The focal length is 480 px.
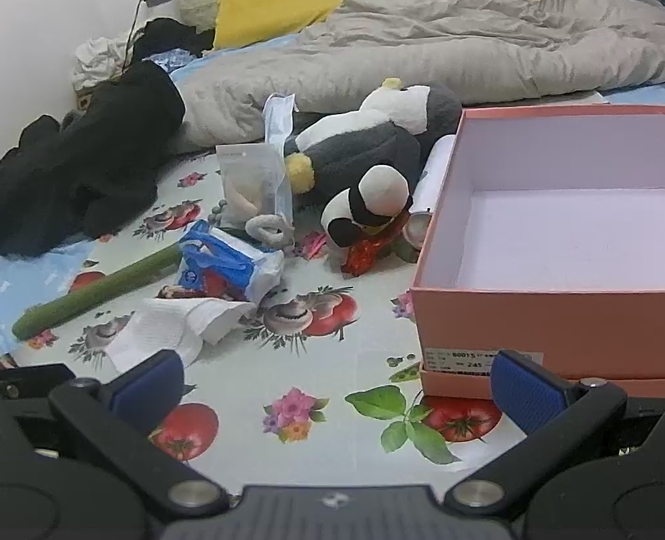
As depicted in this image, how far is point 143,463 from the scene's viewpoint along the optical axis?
0.210 ft

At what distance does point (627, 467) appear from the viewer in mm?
57

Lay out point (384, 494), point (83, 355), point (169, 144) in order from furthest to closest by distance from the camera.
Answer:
point (169, 144), point (83, 355), point (384, 494)

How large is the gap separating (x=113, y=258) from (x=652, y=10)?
137.6cm

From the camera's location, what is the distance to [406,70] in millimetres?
823

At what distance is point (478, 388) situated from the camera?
1.232ft

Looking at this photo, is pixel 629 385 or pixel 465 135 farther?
pixel 465 135

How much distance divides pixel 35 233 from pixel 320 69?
63.2 cm

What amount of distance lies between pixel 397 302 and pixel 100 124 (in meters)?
0.633

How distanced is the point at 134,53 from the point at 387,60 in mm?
1537

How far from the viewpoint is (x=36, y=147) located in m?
0.830

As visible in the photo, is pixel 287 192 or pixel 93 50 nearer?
pixel 287 192

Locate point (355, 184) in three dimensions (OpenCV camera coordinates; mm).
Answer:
(27, -98, 556)

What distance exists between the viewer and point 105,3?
1.990 m

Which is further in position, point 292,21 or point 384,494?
point 292,21

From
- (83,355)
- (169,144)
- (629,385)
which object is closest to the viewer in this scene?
(629,385)

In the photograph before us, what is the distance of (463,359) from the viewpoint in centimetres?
36.1

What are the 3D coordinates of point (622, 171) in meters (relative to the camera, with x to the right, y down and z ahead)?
(0.374, -0.122, 0.538)

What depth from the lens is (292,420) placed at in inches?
16.42

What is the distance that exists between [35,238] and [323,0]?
1480 mm

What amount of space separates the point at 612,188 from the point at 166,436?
23.69 inches

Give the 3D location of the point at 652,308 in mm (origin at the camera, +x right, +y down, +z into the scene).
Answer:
(212, 29, 273)

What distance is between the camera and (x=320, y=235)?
25.09 inches
